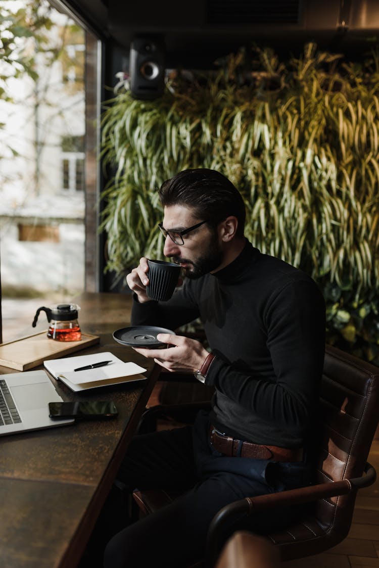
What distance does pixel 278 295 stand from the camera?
4.15 ft

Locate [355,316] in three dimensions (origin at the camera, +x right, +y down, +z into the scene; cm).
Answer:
(104, 20, 305)

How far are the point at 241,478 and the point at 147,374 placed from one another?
0.40 metres

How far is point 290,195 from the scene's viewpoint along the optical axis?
2762 millimetres

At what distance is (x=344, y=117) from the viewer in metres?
2.77

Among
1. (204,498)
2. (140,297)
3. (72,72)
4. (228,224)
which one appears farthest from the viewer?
(72,72)

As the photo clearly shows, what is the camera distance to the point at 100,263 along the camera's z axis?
11.1 ft

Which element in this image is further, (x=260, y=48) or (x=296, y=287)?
(x=260, y=48)

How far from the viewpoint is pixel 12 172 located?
224 centimetres

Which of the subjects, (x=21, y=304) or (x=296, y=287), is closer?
(x=296, y=287)

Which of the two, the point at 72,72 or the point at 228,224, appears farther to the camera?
the point at 72,72

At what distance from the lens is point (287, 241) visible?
9.41 feet

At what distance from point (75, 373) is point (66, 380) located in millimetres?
42

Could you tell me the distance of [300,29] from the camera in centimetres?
283

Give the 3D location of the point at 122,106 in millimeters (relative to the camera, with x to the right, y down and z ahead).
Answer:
(-410, -1085, 2971)

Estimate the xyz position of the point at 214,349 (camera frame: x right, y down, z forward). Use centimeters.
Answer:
(8, 20, 149)

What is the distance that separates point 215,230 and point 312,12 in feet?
6.82

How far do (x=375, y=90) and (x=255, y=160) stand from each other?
89 centimetres

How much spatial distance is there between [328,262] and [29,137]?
5.91 feet

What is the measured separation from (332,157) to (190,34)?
44.2 inches

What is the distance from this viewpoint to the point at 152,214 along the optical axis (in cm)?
303

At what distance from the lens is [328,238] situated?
2822 millimetres

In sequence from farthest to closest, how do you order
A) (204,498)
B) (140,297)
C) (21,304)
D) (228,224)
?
(21,304) > (140,297) > (228,224) > (204,498)
